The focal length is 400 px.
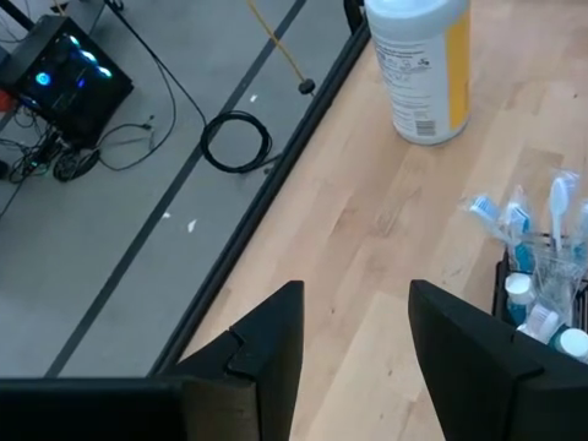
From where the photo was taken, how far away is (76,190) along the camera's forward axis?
7.139ft

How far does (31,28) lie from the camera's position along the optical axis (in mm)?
2126

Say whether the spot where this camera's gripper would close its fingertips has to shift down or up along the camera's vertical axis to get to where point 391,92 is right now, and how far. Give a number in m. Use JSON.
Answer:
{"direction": "up", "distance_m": 0.180}

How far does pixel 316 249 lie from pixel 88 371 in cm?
151.8

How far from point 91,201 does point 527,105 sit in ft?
6.83

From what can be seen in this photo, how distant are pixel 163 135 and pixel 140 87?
0.48m

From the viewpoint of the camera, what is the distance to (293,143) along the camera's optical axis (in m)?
0.62

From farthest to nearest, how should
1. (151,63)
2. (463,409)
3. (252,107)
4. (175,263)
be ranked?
(151,63), (252,107), (175,263), (463,409)

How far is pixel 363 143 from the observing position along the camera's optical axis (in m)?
0.59

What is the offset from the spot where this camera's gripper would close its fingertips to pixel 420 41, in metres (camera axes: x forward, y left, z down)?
(0.284, -0.111, -0.201)

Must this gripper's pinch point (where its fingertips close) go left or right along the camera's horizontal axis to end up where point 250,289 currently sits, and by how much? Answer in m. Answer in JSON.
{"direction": "left", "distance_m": 0.076}

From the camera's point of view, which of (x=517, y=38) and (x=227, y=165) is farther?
(x=227, y=165)

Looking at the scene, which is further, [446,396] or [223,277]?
[223,277]

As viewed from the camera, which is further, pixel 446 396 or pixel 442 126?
pixel 442 126

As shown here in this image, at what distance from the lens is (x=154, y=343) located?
5.197 feet

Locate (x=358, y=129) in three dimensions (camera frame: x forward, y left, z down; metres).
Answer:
(0.603, -0.099, -0.139)

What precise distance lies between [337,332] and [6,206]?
2544mm

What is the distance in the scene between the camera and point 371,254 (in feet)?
1.67

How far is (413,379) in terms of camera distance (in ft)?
1.40

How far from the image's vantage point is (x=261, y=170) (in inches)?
68.82

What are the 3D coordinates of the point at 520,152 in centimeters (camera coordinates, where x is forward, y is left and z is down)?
(49.1, -29.0, -8.7)

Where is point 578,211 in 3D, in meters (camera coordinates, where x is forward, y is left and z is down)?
(0.434, -0.328, -0.011)

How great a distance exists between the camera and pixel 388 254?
1.640 ft

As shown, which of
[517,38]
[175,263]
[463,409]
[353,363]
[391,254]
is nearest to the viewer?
[463,409]

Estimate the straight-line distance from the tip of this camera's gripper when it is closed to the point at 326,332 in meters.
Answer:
0.40

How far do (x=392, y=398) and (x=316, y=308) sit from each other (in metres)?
0.14

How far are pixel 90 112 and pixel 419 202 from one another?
7.335 ft
